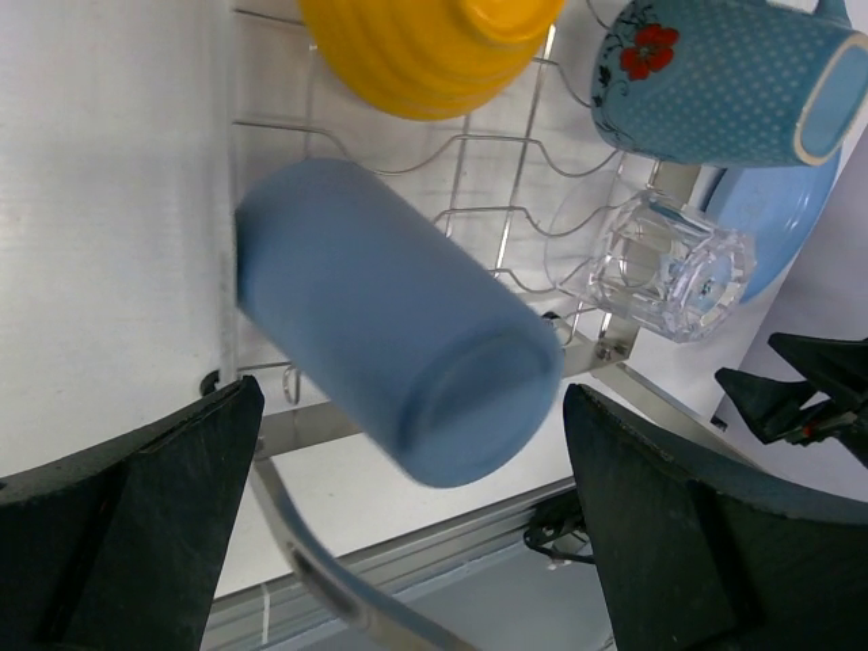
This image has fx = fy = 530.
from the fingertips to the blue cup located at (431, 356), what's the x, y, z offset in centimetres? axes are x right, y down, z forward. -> [0.6, -1.1, -1.1]
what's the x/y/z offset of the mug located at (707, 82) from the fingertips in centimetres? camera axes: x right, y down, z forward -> [13.0, -12.9, 8.7]
